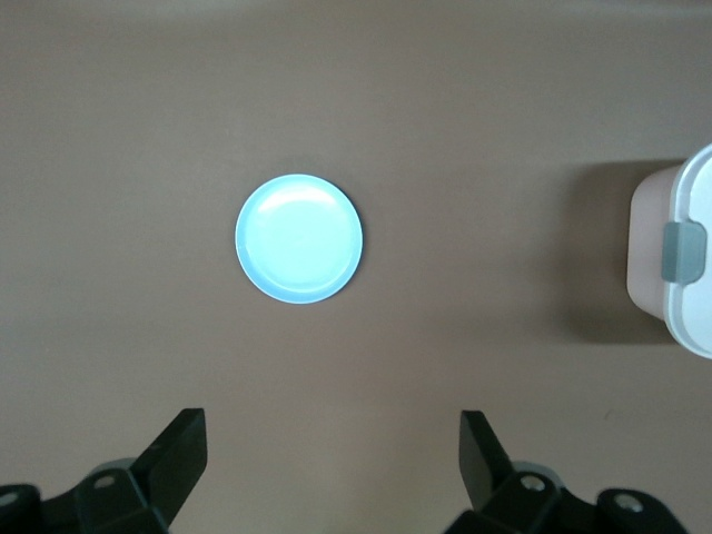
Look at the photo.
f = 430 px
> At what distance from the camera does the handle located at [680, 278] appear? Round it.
Roughly 45 centimeters from the viewpoint.
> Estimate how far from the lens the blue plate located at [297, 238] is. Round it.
It's about 63 centimeters away.
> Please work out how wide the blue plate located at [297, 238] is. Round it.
Approximately 19 centimeters.
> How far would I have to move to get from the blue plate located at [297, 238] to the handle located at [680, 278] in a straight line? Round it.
Just about 47 centimeters.
